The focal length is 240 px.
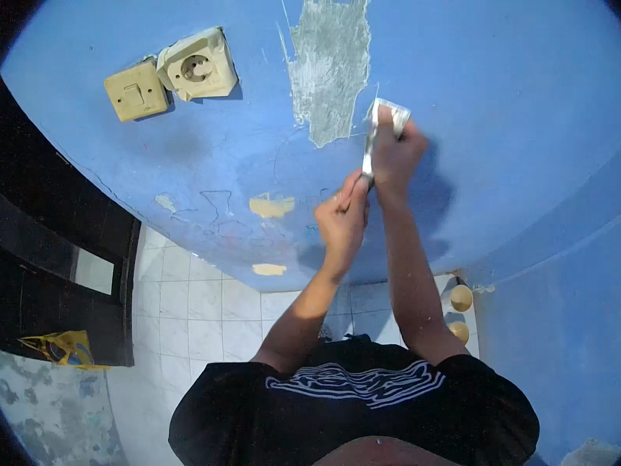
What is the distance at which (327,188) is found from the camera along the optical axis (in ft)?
1.591

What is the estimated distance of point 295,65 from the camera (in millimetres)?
228

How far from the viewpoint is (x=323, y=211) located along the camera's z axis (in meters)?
0.334

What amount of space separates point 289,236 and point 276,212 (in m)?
0.161

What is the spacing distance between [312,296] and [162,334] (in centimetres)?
193.8

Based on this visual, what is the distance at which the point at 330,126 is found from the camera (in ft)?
1.071

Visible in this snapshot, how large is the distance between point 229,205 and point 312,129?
0.915 feet

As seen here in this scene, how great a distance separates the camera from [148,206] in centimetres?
48.4

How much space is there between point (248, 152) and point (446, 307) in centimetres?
154.5

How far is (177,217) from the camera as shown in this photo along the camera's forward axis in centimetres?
54.7

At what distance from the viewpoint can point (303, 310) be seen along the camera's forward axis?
0.379 m

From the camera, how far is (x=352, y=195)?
33.5 centimetres

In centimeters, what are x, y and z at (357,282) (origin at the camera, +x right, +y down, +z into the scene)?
(30.1, 31.9, 148.8)

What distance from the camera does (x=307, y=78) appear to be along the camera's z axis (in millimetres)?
247

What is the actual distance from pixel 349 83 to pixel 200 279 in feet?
6.096

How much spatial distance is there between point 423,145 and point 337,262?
0.684ft

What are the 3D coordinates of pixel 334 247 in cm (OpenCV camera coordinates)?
(3.5, 2.1, 34.3)

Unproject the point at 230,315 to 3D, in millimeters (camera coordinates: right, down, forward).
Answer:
(-589, 600, 1611)
